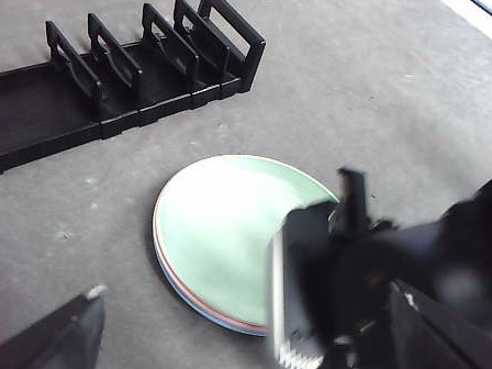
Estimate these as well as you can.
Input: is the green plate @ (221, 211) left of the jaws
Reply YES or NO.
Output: YES
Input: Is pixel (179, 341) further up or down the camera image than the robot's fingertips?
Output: down
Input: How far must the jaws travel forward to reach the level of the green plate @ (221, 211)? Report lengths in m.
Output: 0.374m
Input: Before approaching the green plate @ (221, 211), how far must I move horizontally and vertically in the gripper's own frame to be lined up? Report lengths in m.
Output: 0.029m left, 0.143m down
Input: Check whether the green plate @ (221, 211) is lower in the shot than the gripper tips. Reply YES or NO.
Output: NO
